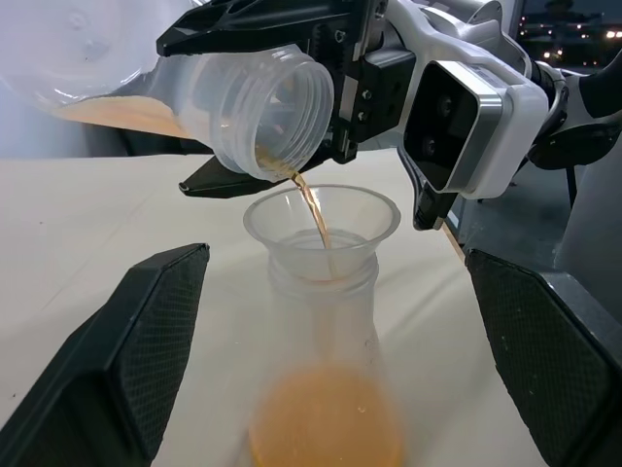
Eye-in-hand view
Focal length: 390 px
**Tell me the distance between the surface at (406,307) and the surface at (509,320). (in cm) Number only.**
23.2

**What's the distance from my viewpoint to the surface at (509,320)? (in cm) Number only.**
8.0

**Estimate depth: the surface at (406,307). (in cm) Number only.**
30.5

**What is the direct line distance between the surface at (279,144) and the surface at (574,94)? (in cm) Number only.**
23.4

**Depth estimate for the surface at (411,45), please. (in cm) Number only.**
14.1

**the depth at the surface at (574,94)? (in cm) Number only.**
25.7

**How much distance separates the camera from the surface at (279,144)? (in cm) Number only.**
13.8

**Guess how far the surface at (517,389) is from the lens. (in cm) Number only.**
7.6

